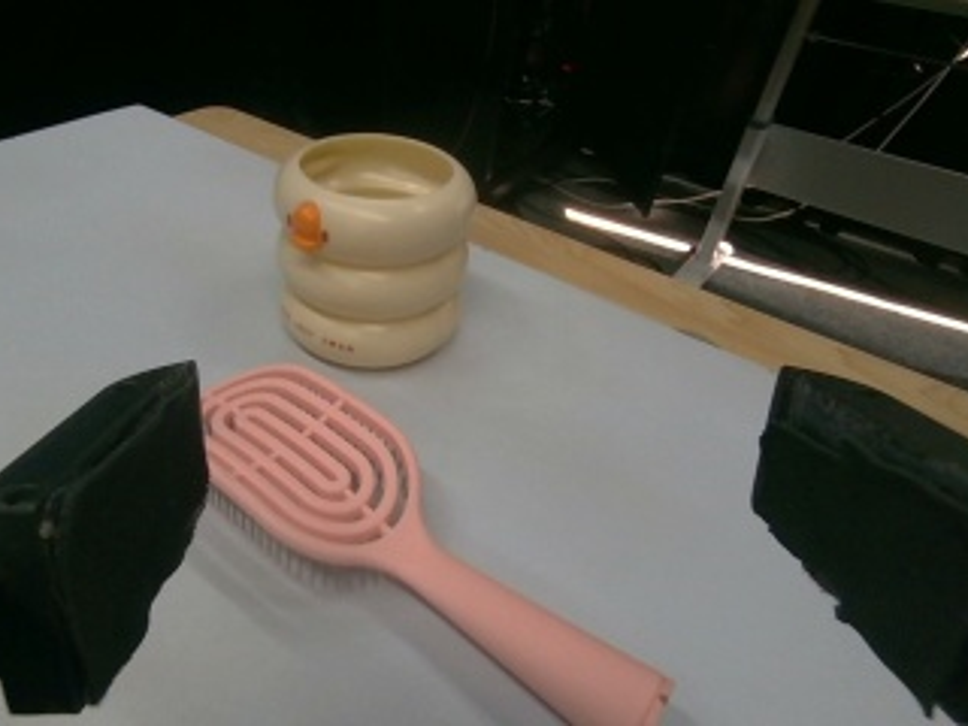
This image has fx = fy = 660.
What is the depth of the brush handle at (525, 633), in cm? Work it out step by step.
True size ≈ 2.3 cm
Endpoints: (505, 667), (541, 607)
Size in pixels = √((541 − 505)² + (667 − 607)²) = 70 px
Depth = focal length × true size / size in pixels = 660 × 2.3 / 70 = 21.7 cm
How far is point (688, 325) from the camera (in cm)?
45.4
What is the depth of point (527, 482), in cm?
30.7
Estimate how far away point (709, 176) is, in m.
1.800
